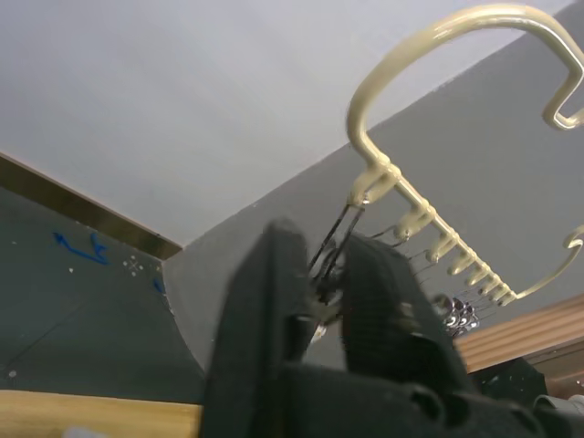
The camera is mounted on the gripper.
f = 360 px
Query: Depth to the spot at pixel (297, 271), please.
Result: About 7.8 centimetres.
Query: what is distance of the spot at pixel (518, 209) to the camera
Result: 71.9 centimetres from the camera.
Query: Camera distance of the spot at pixel (465, 191)?
Result: I'd say 77.5 centimetres.
Query: Which is farther out, the spot at pixel (409, 363) or the spot at pixel (320, 276)?
Result: The spot at pixel (320, 276), by depth.
Query: When you look at this picture and think about how far things are from the camera, which would you say is nearer, the spot at pixel (173, 212) or the spot at pixel (170, 102)?
Result: The spot at pixel (170, 102) is closest.
Query: Distance, the spot at pixel (173, 212) to the spot at pixel (409, 363)?
Result: approx 99.5 centimetres
Query: Give me the direct distance from the spot at pixel (320, 276) to the spot at pixel (518, 209).
Result: I get 75.5 centimetres.
Query: How much is the distance from the spot at pixel (297, 271) to the spot at pixel (465, 191)?
Result: 79.4 centimetres
